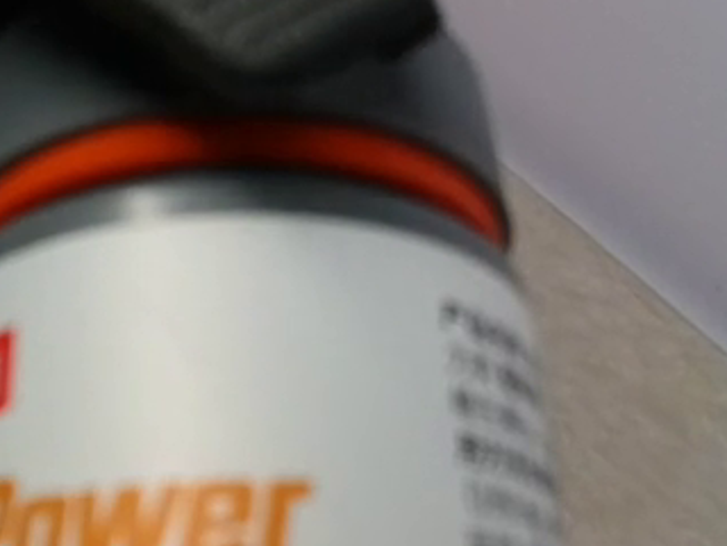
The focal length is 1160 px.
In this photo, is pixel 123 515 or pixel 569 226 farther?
pixel 569 226

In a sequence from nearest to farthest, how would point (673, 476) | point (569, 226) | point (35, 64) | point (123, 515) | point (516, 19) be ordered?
point (123, 515) → point (35, 64) → point (673, 476) → point (569, 226) → point (516, 19)

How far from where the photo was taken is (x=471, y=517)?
2.78 inches

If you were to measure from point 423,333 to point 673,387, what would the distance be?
22.51 inches

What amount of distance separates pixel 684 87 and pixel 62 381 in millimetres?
697

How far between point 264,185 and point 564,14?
0.740 metres

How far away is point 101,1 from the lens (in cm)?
7.2

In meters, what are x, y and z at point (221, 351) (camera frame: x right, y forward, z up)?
(-0.008, 0.069, -0.005)

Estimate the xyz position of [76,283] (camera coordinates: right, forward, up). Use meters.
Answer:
(-0.018, 0.072, -0.001)

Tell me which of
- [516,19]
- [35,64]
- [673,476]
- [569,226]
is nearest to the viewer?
[35,64]

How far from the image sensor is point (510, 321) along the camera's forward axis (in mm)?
84

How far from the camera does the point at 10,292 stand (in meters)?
0.075

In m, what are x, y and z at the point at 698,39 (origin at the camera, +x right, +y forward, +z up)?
(0.210, 0.707, 0.143)

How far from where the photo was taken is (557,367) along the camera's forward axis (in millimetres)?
596

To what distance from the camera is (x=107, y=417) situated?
6.7 cm

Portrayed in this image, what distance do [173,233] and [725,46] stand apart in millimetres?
677

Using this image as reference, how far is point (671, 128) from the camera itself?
73.0 centimetres

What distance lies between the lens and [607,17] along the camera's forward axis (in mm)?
755

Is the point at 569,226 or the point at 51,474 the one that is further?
the point at 569,226

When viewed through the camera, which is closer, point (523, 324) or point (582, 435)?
point (523, 324)

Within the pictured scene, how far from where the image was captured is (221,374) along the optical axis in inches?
2.68
